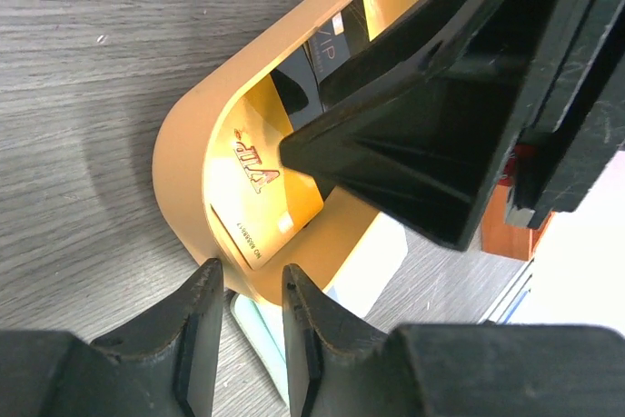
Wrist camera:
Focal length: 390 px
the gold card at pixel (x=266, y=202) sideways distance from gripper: right by 0.3 inches
